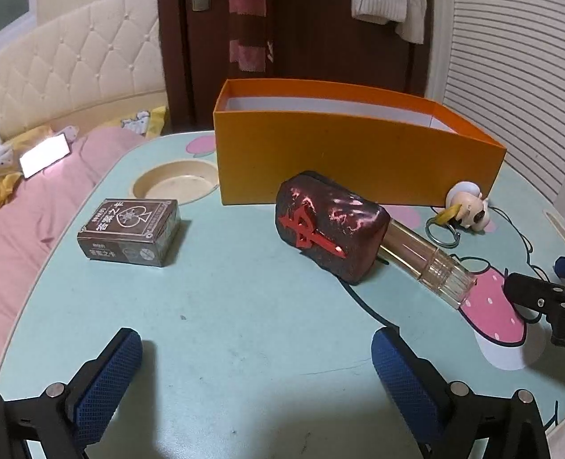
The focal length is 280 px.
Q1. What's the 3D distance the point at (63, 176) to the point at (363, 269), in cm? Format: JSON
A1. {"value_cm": 61.2}

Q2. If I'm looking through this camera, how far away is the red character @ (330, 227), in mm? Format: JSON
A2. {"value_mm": 125}

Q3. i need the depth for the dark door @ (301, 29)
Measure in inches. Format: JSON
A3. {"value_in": 23.5}

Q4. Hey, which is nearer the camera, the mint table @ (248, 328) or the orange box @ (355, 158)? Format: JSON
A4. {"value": "mint table"}

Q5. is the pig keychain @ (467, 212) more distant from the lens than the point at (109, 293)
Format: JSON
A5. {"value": true}

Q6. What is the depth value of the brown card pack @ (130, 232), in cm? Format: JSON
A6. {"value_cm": 13.0}

